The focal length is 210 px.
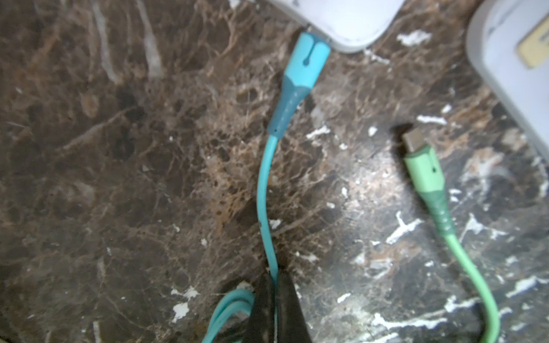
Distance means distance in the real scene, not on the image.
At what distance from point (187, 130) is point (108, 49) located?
0.037 metres

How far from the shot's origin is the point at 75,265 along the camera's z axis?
10.1 centimetres

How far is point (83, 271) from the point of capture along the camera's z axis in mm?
102

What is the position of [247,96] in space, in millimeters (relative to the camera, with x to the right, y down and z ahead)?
(-10, -26, 75)

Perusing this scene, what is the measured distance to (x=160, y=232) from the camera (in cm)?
9.3

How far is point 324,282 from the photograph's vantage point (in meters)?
0.096

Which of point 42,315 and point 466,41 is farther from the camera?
point 42,315

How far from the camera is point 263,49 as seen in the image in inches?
2.77

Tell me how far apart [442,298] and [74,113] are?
17.5 centimetres

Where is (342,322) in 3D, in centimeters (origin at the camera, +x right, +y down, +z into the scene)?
(3.3, 7.0, 10.3)

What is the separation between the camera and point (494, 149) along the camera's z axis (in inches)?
3.00

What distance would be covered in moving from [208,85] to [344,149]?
56 millimetres

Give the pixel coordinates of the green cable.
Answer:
(459,255)

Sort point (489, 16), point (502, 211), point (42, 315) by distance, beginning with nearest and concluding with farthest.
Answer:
1. point (489, 16)
2. point (502, 211)
3. point (42, 315)

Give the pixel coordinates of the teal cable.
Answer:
(265, 181)

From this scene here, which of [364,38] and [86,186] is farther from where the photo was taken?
[86,186]

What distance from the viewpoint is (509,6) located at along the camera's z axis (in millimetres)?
60

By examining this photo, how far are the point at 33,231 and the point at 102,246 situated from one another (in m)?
0.033

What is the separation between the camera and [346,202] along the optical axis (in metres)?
0.085
